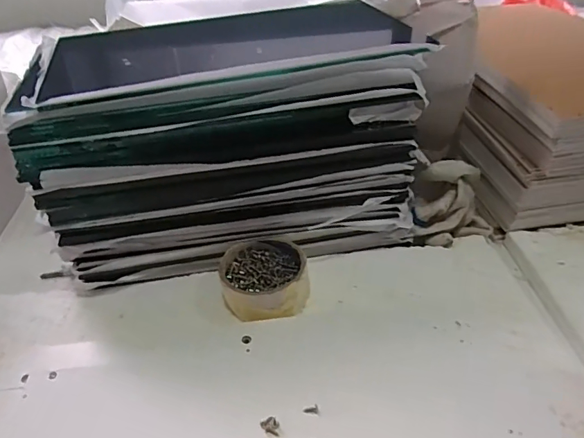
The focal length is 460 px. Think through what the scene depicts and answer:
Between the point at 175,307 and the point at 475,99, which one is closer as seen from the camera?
the point at 175,307

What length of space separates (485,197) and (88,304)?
0.47 m

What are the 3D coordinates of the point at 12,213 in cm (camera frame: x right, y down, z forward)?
(-37.5, -0.8, 59.5)

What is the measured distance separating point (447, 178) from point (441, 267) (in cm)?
10.2

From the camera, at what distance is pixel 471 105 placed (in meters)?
0.58

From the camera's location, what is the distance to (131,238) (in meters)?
0.46

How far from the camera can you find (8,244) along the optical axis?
0.57m

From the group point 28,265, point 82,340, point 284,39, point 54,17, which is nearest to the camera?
point 82,340

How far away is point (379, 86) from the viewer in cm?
40.8

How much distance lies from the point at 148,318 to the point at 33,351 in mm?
103

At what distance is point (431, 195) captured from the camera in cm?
54.2

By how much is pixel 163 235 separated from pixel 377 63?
26.1 centimetres

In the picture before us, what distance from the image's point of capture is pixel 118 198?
0.45m

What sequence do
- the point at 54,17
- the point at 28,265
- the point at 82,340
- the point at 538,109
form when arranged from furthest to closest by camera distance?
the point at 54,17, the point at 28,265, the point at 538,109, the point at 82,340

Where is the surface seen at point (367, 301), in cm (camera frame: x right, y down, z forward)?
(7.4, 8.1, 45.4)

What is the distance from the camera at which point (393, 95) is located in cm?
41.7

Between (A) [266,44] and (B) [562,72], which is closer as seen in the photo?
(B) [562,72]

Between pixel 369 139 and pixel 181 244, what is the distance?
8.54 inches

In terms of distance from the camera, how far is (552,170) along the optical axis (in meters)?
0.47

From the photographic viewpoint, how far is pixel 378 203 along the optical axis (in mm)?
474

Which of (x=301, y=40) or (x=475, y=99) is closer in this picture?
(x=475, y=99)

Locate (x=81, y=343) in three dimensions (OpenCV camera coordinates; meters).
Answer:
(-0.194, 0.115, 0.412)

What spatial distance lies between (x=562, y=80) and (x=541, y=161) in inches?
5.52
